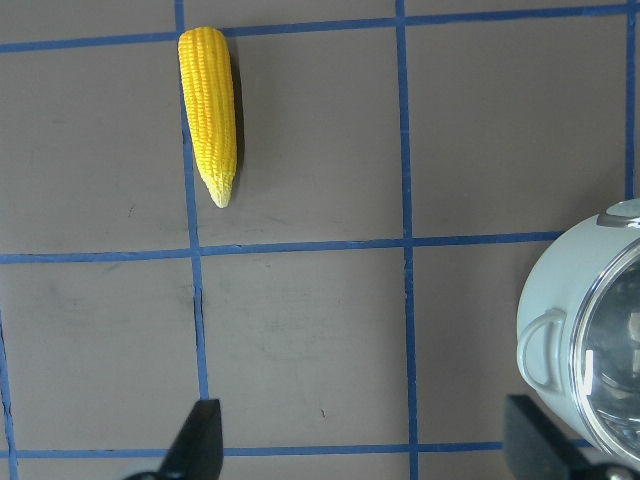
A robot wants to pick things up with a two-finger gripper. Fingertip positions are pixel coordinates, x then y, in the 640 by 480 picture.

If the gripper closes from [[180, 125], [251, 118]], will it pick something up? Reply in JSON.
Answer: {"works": true}

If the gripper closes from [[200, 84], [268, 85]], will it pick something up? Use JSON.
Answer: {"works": false, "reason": "finger_hits_object"}

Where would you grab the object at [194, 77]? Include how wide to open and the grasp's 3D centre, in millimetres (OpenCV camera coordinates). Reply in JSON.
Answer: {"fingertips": [[184, 125], [246, 119]], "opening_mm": 69, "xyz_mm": [-118, -127, 503]}

